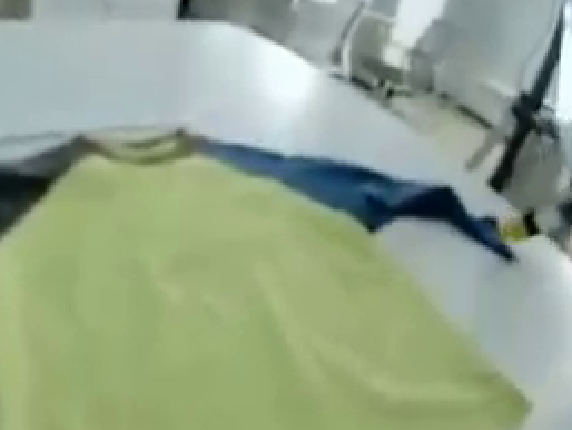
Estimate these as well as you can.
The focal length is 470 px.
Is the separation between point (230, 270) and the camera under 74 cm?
Yes
